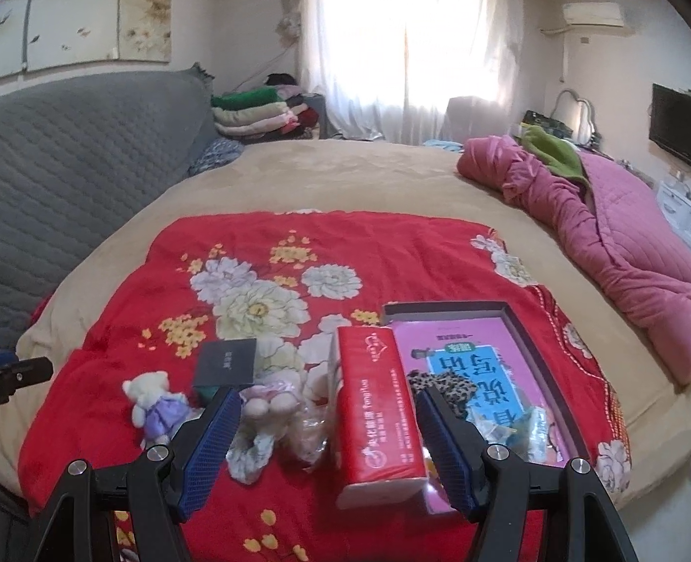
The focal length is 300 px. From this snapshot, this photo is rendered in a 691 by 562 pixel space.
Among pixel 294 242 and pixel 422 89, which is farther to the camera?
pixel 422 89

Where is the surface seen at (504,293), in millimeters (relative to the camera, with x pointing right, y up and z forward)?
(300, -18, 521)

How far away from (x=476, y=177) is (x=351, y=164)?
0.535m

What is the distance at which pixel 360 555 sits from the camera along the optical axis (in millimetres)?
211

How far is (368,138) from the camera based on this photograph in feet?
8.047

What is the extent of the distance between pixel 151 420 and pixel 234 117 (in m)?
1.908

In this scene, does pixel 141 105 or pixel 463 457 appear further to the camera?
pixel 141 105

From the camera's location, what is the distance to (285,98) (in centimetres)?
198.0

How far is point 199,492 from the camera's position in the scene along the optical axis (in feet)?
0.211

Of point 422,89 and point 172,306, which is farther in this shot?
point 422,89

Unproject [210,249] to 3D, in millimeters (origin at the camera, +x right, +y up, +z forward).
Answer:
(-298, 74, 629)

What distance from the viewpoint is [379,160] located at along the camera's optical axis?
4.423 ft

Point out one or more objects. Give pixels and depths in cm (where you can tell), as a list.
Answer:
- dark blue box (226, 363): 32.0 cm
- red tissue pack (377, 408): 25.5 cm
- lilac dress (161, 419): 26.3 cm
- grey tray (531, 350): 39.3 cm
- floral scrunchie (251, 450): 26.3 cm
- leopard scrunchie (445, 388)

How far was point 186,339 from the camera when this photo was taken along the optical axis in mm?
416

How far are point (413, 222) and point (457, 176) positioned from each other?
655mm

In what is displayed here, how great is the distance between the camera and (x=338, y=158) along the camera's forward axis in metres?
1.352

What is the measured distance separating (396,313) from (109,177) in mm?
976

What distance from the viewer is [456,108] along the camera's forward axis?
250.5 centimetres
